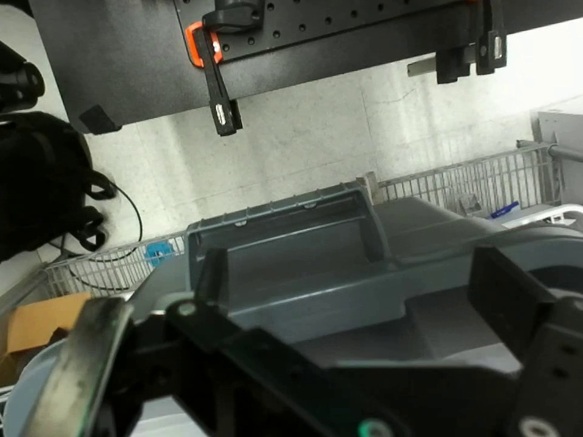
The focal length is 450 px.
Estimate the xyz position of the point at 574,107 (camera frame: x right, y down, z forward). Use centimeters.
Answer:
(71.6, -28.3, 116.6)

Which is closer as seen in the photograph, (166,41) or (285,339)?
(285,339)

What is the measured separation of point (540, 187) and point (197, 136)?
90.2 cm

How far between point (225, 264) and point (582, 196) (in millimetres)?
1119

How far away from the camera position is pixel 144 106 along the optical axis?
17.76 inches

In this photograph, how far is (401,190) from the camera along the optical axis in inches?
46.80

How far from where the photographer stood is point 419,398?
89 millimetres

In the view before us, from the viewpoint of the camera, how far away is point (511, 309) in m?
0.139

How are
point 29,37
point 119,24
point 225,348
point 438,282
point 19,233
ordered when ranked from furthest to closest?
point 29,37 → point 19,233 → point 119,24 → point 438,282 → point 225,348

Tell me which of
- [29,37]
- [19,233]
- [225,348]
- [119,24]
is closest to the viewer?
[225,348]

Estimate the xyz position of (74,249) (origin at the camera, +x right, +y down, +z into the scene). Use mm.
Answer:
(-623, 88, 1251)

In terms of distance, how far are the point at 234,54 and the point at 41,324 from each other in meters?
0.819

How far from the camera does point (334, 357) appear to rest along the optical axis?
1.034 feet

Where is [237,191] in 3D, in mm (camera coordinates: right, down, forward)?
(-149, -75, 1225)

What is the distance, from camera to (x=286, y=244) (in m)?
0.325

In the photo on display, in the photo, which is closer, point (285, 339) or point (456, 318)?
point (285, 339)

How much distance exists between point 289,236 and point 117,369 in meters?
0.233

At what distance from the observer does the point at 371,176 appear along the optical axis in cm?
105.8

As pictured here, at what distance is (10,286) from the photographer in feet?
3.584

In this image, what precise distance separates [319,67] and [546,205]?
872mm

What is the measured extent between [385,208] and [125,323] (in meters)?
0.391

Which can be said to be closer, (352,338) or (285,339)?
(285,339)

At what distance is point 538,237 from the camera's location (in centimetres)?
25.7
